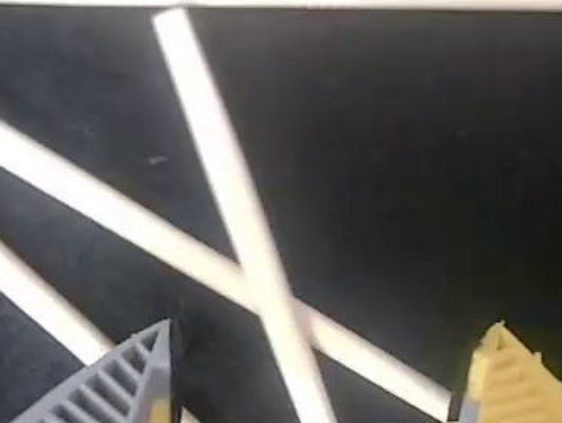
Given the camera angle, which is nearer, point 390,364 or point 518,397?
point 518,397

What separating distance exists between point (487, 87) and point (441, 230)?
0.03 meters

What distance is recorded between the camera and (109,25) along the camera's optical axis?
0.11 meters

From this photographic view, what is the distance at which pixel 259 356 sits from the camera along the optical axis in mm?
132

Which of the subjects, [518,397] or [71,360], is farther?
[71,360]

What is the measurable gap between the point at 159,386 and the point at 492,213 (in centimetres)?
6.3

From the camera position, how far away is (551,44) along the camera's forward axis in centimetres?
11.7

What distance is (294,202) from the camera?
12.3cm

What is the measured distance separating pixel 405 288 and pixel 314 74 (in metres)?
0.04

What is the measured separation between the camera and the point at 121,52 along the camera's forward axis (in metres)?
0.12

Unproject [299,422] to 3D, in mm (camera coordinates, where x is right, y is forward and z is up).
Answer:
(3, 136, -40)

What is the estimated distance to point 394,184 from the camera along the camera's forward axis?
12.3 centimetres

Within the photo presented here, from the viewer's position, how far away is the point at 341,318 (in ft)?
0.43

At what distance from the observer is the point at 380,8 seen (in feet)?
0.38

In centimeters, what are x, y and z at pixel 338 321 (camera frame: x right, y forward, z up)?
(1.0, 13.0, -2.0)

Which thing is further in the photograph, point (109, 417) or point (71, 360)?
point (71, 360)

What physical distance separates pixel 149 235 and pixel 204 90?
0.089 ft

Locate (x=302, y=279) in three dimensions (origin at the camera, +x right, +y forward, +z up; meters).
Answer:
(0.004, 0.127, -0.012)

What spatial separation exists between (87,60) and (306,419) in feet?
0.25

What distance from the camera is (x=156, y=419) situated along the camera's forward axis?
0.11 m
